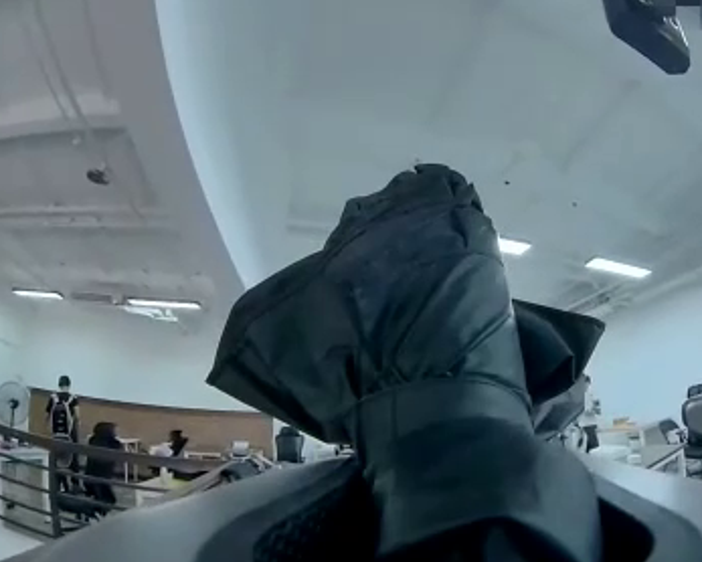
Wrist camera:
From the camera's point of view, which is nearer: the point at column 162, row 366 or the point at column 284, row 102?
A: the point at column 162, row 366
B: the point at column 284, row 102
B
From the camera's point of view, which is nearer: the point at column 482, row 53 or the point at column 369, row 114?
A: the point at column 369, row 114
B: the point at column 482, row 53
B
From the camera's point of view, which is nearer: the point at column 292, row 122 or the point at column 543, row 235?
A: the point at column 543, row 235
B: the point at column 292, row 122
B
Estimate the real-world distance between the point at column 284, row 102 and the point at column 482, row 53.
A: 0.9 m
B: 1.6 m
B
